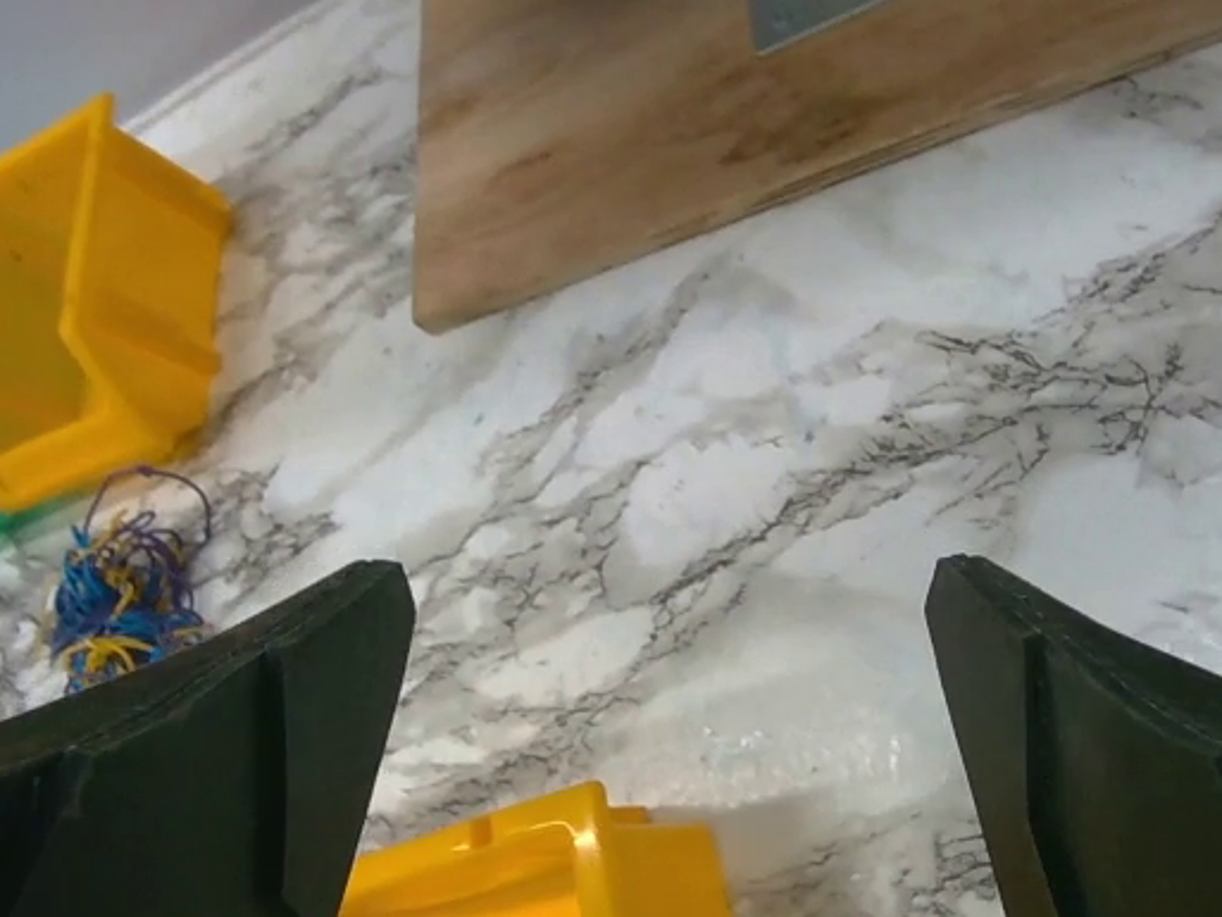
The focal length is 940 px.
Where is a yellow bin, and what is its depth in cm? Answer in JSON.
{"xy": [82, 248], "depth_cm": 42.1}
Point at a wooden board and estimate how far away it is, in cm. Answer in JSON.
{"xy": [606, 120], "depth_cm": 38.8}
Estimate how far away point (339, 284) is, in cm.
45.3
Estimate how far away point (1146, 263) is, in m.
0.283
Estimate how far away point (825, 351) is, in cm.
32.3
